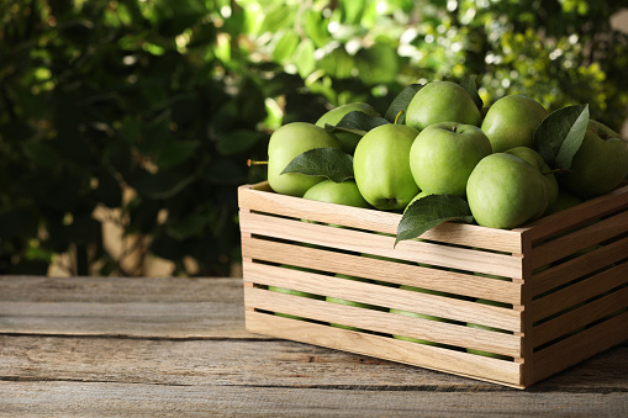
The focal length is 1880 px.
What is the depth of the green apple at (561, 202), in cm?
168.4
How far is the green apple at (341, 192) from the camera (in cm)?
172.9
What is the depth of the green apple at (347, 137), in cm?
180.0
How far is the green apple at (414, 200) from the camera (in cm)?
168.5
